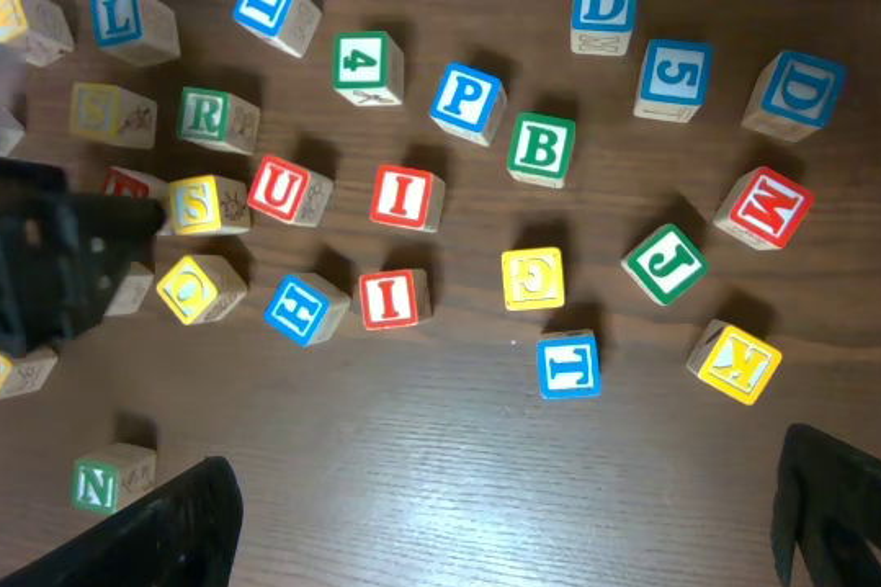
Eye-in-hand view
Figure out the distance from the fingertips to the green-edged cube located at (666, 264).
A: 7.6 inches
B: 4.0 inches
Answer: A
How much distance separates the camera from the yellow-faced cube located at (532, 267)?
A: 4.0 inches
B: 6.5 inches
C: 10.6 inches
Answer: C
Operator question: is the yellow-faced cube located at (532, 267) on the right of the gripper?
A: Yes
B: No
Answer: A
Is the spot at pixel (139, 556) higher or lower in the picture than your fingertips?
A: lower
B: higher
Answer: A
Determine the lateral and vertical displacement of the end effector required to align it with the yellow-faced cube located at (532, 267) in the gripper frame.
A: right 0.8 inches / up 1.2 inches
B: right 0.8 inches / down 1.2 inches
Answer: B
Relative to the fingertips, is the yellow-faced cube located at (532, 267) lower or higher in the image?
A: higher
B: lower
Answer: A
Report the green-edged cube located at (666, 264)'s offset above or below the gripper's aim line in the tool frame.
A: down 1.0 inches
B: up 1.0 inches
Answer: A
